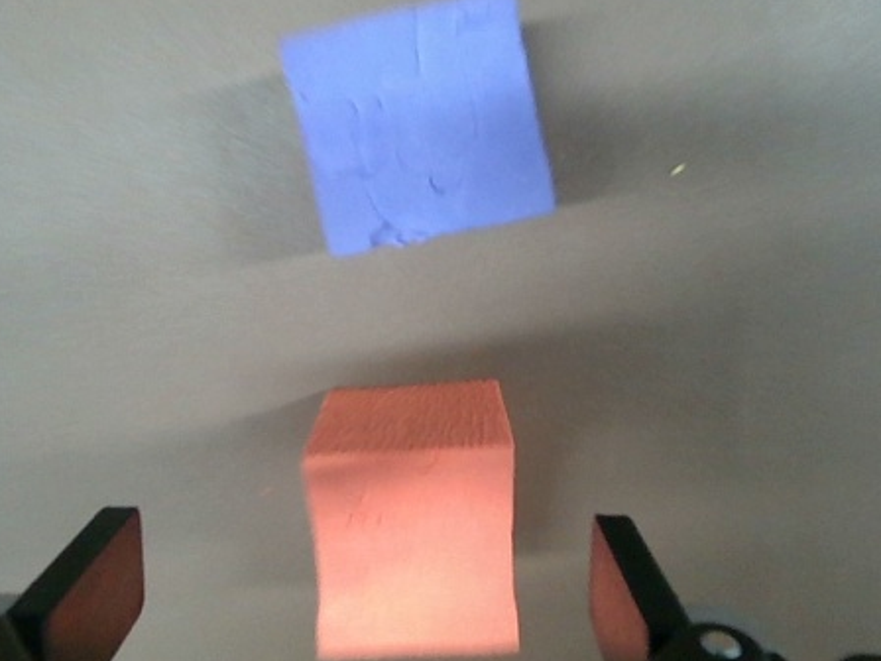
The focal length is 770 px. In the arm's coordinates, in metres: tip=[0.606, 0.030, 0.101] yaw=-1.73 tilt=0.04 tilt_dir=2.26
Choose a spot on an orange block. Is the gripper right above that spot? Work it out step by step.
Orange block: pixel (406, 465)
Spot straight below the gripper: (380, 481)
Gap right in the picture ≈ 0.006 m
Gap up in the picture ≈ 0.004 m
Picture right, in the arm's axes = (cos(yaw), sin(yaw)) = (cos(-1.73), sin(-1.73)) = (-0.159, -0.987)
Picture up, in the arm's axes = (-sin(yaw), cos(yaw)) = (0.987, -0.159)
Move = gap right × picture right + gap up × picture up = 0.006 × (-0.159, -0.987) + 0.004 × (0.987, -0.159) = (0.003, -0.007) m
Target = tip + move = (0.606, 0.030) + (0.003, -0.007) = (0.609, 0.023) m
Length of the move = √(0.003² + (-0.007)²) = 0.008 m
Lined up (within 0.02 m)? 0.008 < 0.02, so yes
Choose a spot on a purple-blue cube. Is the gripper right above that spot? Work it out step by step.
Purple-blue cube: pixel (415, 103)
Spot straight below the gripper: (380, 481)
Gap right in the picture ≈ 0.010 m
Gap up in the picture ≈ 0.100 m
Picture right, in the arm's axes = (cos(yaw), sin(yaw)) = (cos(-1.73), sin(-1.73)) = (-0.159, -0.987)
Picture up, in the arm's axes = (-sin(yaw), cos(yaw)) = (0.987, -0.159)
Move = gap right × picture right + gap up × picture up = 0.010 × (-0.159, -0.987) + 0.100 × (0.987, -0.159) = (0.097, -0.026) m
Target = tip + move = (0.606, 0.030) + (0.097, -0.026) = (0.703, 0.004) m
Length of the move = √(0.097² + (-0.026)²) = 0.100 m
Lined up (within 0.02 m)? 0.100 ≥ 0.02, so no
